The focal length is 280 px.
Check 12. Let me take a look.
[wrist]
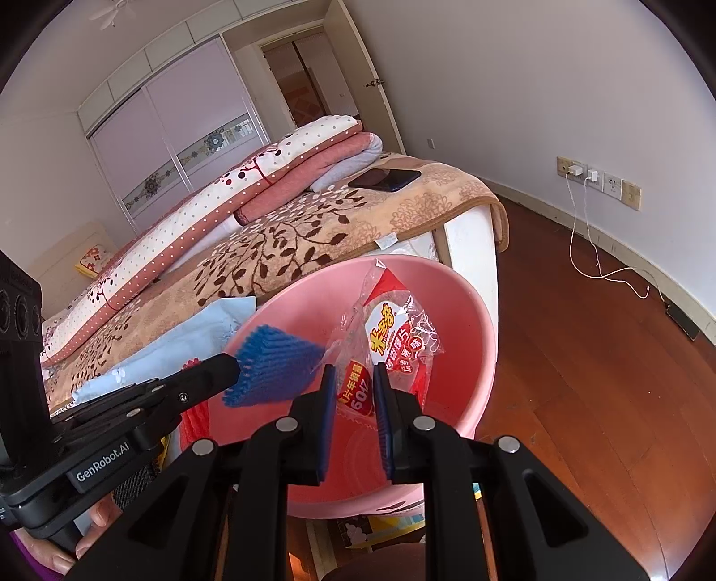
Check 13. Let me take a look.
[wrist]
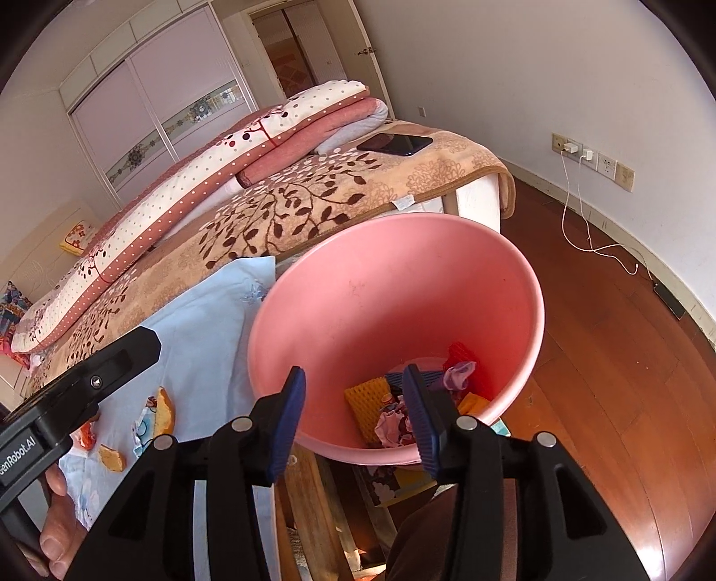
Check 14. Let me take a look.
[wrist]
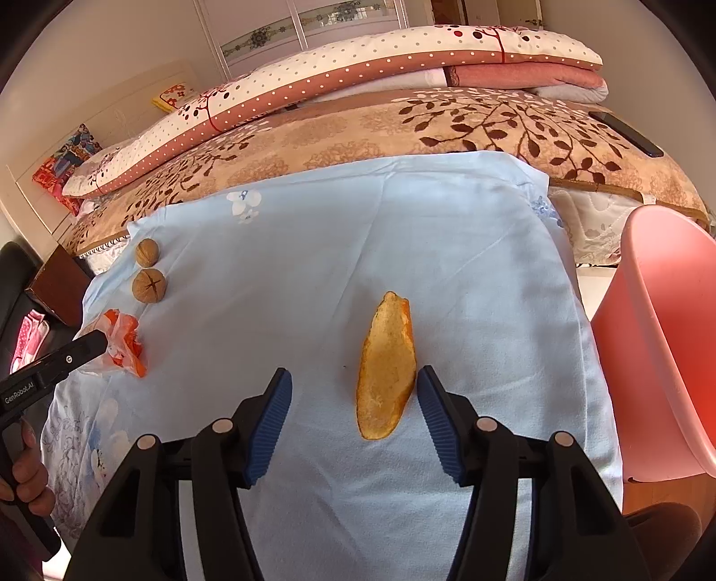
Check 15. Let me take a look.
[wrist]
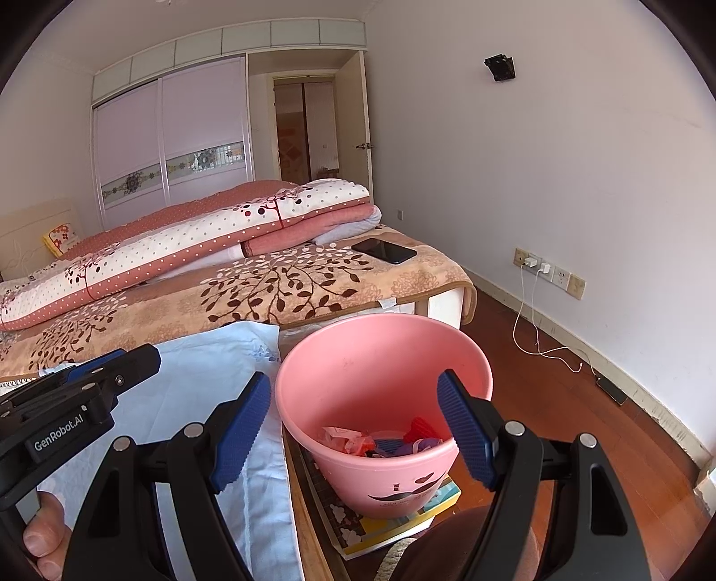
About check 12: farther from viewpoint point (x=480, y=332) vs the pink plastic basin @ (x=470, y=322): the pink plastic basin @ (x=470, y=322)
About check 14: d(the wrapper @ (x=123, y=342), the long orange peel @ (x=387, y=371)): 19.5 centimetres
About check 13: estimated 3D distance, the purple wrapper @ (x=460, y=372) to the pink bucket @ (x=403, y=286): 11.6 centimetres
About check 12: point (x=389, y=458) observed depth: 7.0 centimetres
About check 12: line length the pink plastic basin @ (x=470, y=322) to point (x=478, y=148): 161.8 centimetres
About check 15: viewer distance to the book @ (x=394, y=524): 29.9 centimetres
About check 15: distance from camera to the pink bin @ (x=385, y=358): 38.4 centimetres
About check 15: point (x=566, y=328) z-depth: 96.8 centimetres
